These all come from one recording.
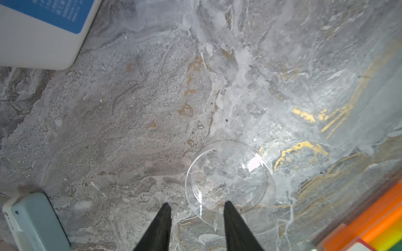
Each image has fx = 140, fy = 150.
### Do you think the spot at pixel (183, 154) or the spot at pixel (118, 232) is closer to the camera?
the spot at pixel (183, 154)

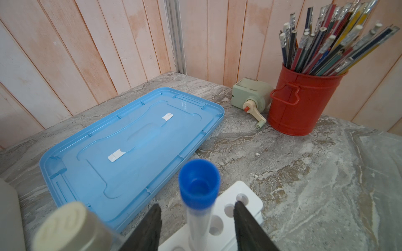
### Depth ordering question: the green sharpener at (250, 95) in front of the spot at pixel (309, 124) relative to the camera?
nope

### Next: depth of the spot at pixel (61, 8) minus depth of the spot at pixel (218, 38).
about -6.0 in

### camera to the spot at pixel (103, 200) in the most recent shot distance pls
about 8.5 in

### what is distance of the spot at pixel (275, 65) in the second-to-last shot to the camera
about 5.1 in

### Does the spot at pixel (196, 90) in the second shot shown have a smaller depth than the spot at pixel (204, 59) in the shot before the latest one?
nope

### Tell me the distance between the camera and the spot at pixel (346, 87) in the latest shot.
about 13.3 in

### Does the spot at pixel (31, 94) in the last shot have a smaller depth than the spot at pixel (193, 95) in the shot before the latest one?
nope

